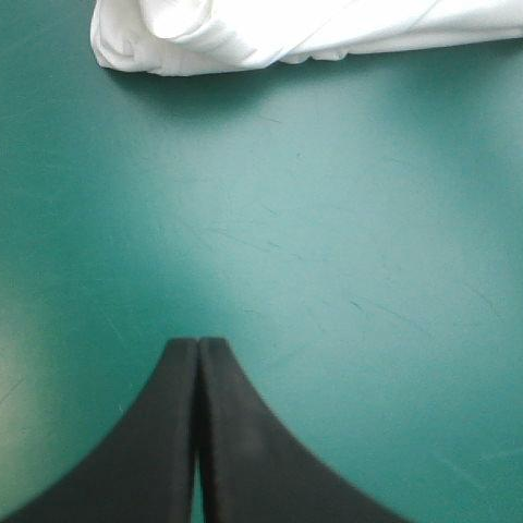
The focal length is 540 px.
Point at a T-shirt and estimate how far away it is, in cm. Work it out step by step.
Position in the image: (289, 33)
Edge pixels: (90, 38), (521, 38)
Span in the image = 521 - 90 = 431 px
Physical span: about 26.4 cm
Depth = focal length * physical span / span in the image = 540 * 26.4 / 431 = 33.1 cm
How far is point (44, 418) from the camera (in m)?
0.313
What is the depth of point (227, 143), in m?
0.329
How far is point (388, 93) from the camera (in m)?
0.333
